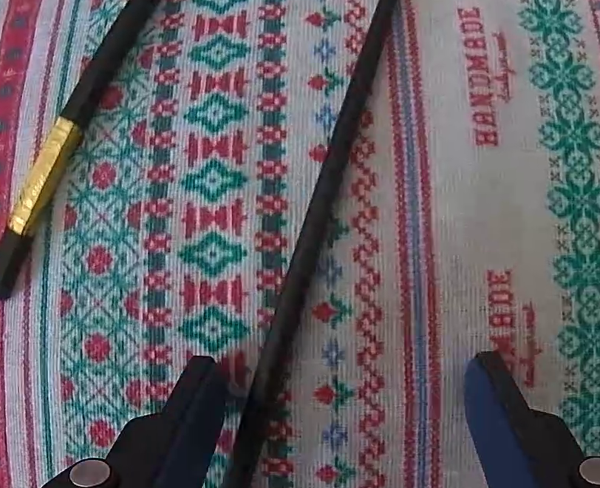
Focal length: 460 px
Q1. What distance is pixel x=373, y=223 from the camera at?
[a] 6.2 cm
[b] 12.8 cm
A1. [b]

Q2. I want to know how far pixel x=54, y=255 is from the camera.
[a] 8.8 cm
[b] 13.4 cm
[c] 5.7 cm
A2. [b]

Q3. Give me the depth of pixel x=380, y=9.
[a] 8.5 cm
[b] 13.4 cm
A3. [b]

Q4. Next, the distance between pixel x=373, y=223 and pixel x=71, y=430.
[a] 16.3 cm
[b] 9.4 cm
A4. [b]

